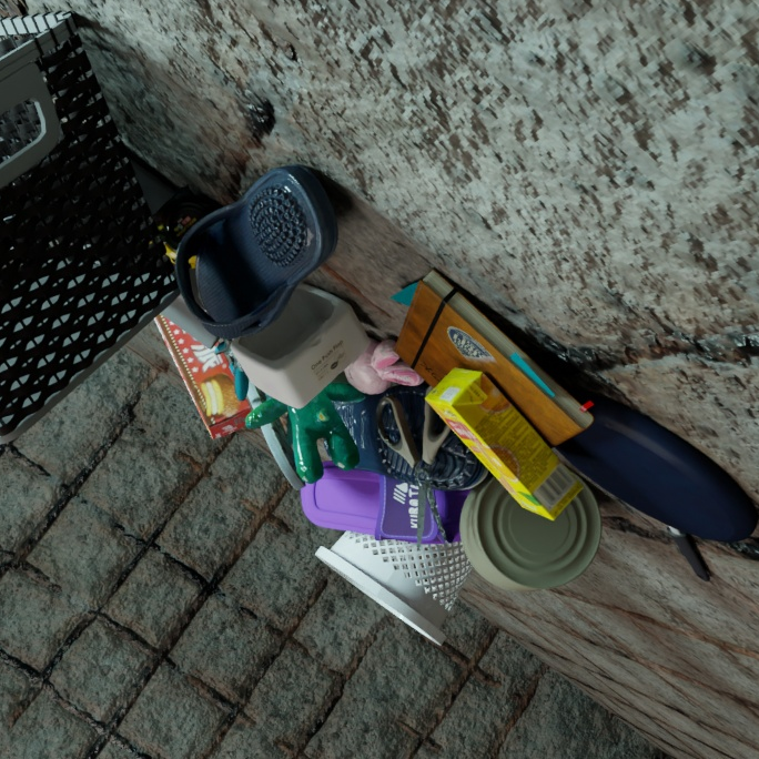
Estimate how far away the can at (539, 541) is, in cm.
100.7
